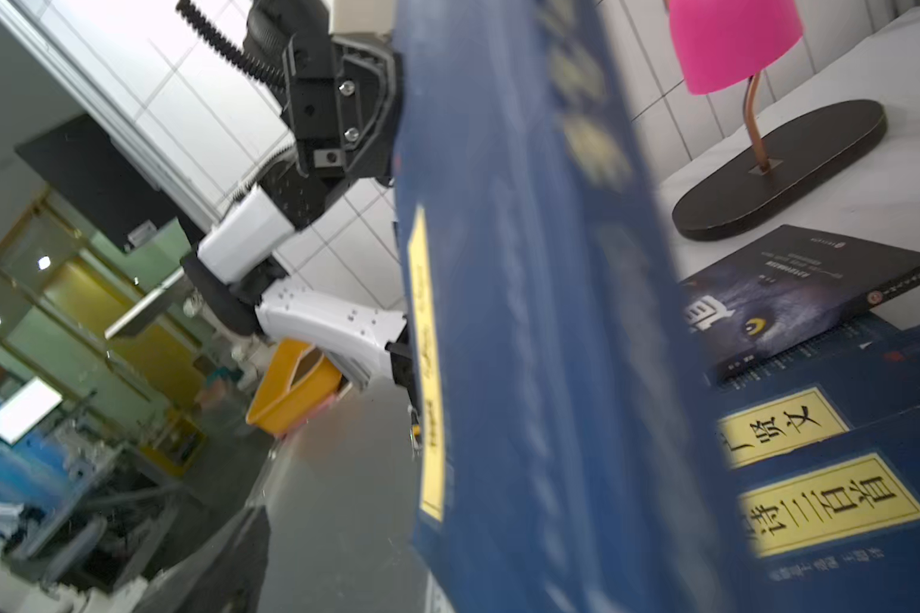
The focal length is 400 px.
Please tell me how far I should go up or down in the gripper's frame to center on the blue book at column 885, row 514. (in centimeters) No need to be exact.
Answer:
10 down
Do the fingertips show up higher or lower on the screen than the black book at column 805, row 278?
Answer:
lower
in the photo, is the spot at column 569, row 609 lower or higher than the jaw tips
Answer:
lower
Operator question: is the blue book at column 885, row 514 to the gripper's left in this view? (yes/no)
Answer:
no
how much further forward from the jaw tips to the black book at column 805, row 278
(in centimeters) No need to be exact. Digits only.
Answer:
23
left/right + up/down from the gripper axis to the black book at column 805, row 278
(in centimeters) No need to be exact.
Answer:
29 to the right, 4 down
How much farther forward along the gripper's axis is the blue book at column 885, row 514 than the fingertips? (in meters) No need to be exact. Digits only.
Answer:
0.08
